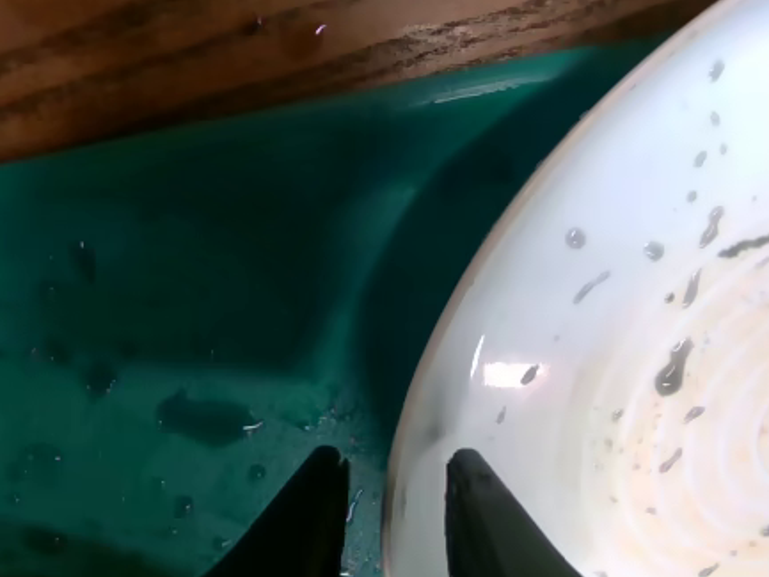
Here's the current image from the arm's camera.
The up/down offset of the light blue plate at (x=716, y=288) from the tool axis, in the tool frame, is 2.4 centimetres up.
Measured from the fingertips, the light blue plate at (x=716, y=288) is 6.7 centimetres away.
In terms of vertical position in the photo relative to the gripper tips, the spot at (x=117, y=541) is further down.
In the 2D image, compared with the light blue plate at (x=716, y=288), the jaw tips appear lower.
